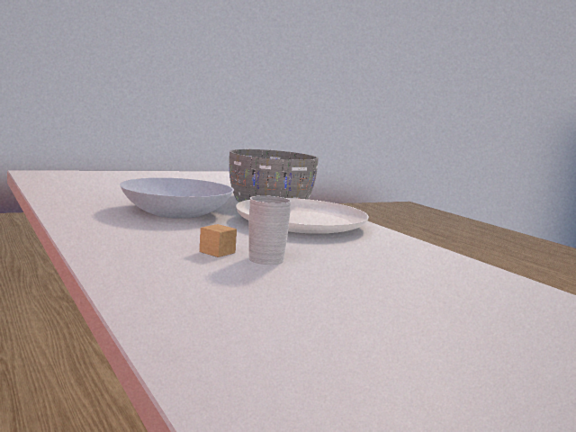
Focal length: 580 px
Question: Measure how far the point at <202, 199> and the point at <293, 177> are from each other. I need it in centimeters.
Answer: 23

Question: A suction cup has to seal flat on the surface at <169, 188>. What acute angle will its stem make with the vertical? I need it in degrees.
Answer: 50

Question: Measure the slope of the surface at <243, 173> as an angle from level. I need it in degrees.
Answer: 85

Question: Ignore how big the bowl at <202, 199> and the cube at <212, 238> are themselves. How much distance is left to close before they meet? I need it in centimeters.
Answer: 13

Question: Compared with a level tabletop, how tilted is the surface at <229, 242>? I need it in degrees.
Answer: 90

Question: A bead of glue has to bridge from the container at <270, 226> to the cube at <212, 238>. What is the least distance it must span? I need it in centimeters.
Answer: 2

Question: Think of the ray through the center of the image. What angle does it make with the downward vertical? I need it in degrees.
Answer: 78

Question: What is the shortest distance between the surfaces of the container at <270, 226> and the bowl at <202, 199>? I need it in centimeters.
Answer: 17

